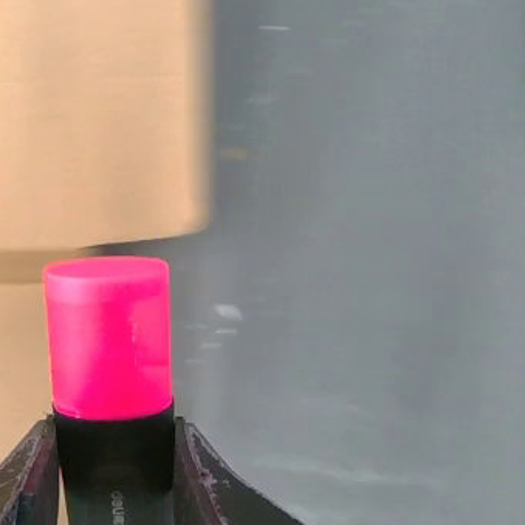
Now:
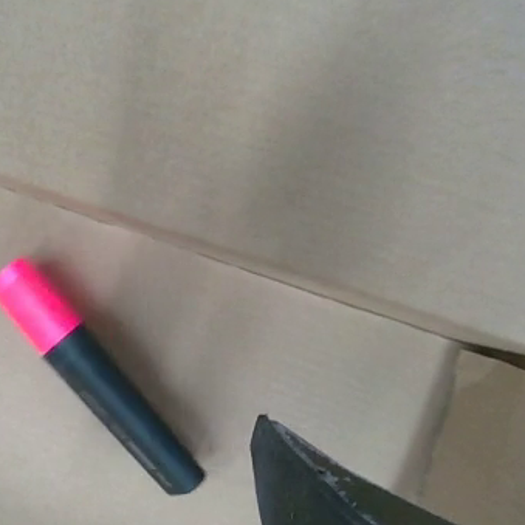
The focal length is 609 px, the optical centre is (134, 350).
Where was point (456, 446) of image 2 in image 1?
hidden
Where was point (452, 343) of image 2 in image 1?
hidden
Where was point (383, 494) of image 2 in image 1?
on the gripper
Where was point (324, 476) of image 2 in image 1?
on the gripper
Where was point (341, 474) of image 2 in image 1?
on the gripper
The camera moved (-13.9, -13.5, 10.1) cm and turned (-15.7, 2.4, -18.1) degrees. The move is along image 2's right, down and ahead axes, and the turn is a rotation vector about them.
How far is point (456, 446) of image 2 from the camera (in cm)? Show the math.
Same point in image 1: hidden, so can't triangulate
Estimated depth: about 21.3 cm
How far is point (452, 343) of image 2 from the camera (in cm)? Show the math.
Same point in image 1: hidden, so can't triangulate
Estimated depth: about 22.2 cm
